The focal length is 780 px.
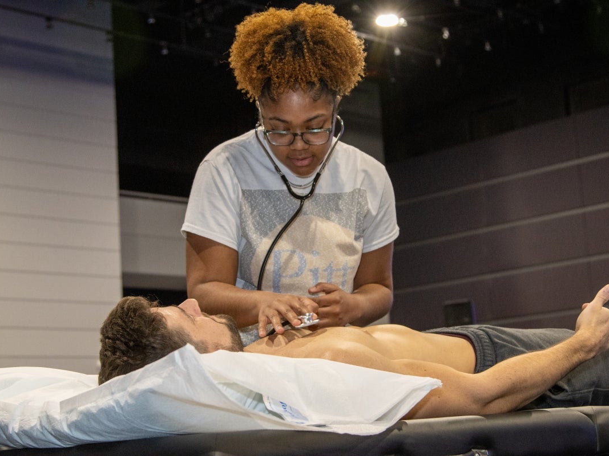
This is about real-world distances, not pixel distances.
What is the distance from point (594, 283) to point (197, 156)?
3236mm

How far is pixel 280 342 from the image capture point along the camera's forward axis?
5.11 feet

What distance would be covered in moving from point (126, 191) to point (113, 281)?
0.78 meters

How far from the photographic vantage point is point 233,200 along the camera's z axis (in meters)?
1.81

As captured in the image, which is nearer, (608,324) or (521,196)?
(608,324)

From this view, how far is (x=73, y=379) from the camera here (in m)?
1.57

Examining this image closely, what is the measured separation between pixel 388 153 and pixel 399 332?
19.9ft

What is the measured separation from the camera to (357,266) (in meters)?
1.89

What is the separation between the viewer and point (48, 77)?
5667mm

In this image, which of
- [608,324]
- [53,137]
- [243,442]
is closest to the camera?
[243,442]

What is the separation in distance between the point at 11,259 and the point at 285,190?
152 inches

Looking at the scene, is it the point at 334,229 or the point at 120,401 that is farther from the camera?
the point at 334,229

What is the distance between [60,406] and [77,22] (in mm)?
4967

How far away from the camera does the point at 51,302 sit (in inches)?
209

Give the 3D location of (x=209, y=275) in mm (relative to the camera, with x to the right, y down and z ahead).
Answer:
(-211, 105, 1745)

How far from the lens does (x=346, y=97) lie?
7.11 meters

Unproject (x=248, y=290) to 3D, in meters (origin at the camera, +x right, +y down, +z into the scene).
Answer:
(-0.12, 0.13, 1.63)

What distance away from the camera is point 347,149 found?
1936mm

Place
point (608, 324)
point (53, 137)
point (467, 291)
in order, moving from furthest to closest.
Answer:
1. point (467, 291)
2. point (53, 137)
3. point (608, 324)

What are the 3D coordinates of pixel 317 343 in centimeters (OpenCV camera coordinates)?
(2, 21, 140)

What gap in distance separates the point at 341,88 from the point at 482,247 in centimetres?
506

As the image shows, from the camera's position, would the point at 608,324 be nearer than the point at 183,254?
Yes

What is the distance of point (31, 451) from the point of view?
4.15ft
